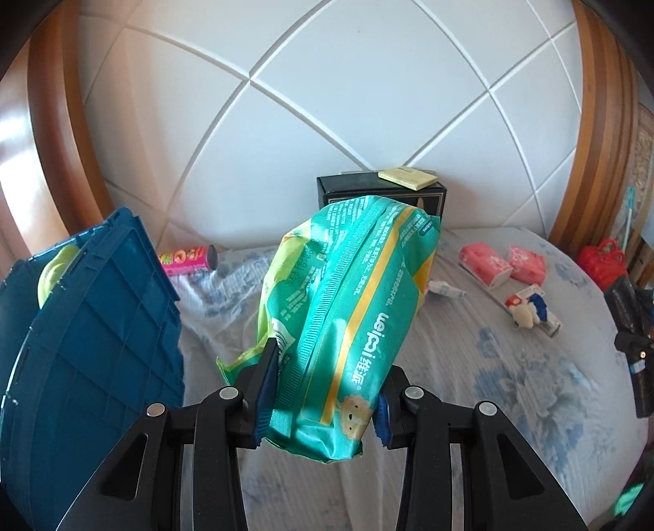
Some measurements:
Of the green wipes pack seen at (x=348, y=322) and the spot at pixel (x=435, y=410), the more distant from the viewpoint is the green wipes pack seen at (x=348, y=322).
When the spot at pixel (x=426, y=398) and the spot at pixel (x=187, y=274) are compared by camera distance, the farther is the spot at pixel (x=187, y=274).
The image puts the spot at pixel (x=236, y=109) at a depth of 45 cm.
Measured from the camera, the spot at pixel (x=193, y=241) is 66 cm away.
